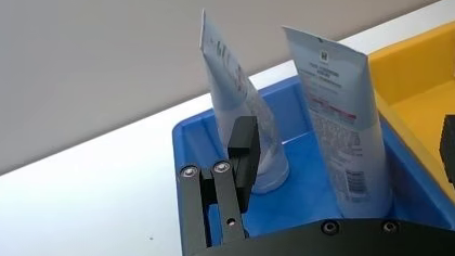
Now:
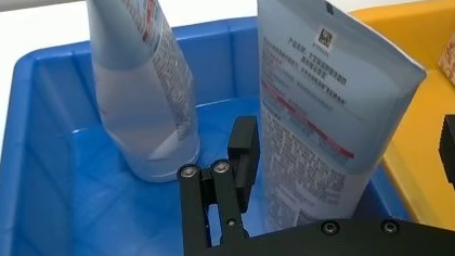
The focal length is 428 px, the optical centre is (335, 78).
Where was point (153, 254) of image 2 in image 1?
[269, 231]
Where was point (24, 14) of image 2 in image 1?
[169, 112]
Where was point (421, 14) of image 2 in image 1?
[424, 42]
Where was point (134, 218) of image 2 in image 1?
[255, 213]
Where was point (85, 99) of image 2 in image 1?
[214, 147]
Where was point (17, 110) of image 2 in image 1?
[180, 152]
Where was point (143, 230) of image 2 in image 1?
[261, 219]
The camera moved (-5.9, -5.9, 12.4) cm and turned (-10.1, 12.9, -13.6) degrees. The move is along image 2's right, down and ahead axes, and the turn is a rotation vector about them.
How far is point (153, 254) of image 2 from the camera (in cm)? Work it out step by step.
Same point in image 1: (269, 231)
Lens distortion: small
Without the rotation = (269, 231) rotated by (10.1, -12.9, 13.6) degrees = (144, 127)
Disparity in y = 127 − 254 = -127 px
Pixels from centre = 127 − 78 = 49 px
Depth = (focal length × move down − pixels from centre × move ahead) / disparity = (428 × (-5.9) − 49 × 12.4) / (-127) = (-2525.2 − 607.6) / (-127) = -3132.8 / (-127) = 24.7 cm
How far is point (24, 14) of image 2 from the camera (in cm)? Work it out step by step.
Same point in image 1: (169, 112)
Lens distortion: small
Without the rotation = (169, 112) rotated by (10.1, -12.9, 13.6) degrees = (49, -22)
Disparity in y = -22 − 14 = -36 px
Pixels from centre = -22 − 78 = -100 px
Depth = (focal length × move down − pixels from centre × move ahead) / disparity = (428 × (-5.9) − (-100) × 12.4) / (-36) = (-2525.2 − (-1240)) / (-36) = -1285.2 / (-36) = 35.7 cm
